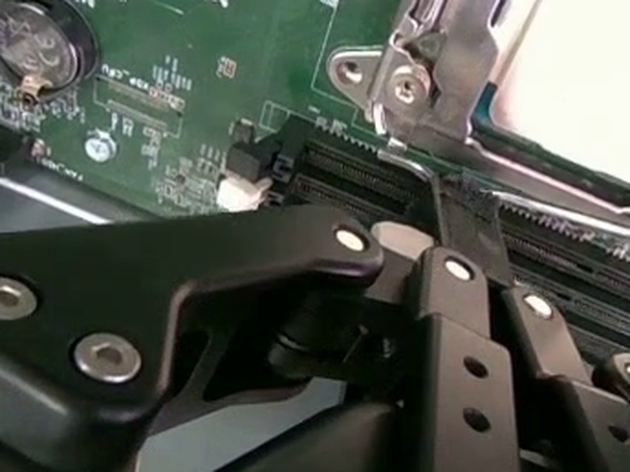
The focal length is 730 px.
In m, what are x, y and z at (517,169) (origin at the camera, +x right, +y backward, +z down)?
(0.041, -0.146, -0.014)

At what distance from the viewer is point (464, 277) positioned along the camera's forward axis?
0.12 meters

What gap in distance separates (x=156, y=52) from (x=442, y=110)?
65 millimetres

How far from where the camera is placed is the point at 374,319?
0.11m

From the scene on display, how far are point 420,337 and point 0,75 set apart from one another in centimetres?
13.3

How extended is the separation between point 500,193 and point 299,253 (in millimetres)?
66

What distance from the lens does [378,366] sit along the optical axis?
11.3 centimetres

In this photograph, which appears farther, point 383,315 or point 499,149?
point 499,149

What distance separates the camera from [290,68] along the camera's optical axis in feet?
0.51

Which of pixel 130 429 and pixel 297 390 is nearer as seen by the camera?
pixel 130 429

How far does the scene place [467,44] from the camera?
132mm

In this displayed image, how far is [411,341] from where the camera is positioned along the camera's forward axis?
0.10 meters

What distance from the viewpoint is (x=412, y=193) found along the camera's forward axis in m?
0.16

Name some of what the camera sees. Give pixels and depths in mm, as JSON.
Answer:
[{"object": "thin metal rod", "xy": [409, 158], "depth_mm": 157}, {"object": "round coin battery", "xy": [41, 39], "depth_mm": 164}]

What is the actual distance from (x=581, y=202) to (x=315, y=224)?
0.210 feet

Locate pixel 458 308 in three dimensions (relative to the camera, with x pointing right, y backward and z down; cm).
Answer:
(2.2, -11.0, 1.1)

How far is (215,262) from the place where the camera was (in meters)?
0.10

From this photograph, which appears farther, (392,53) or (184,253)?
(392,53)
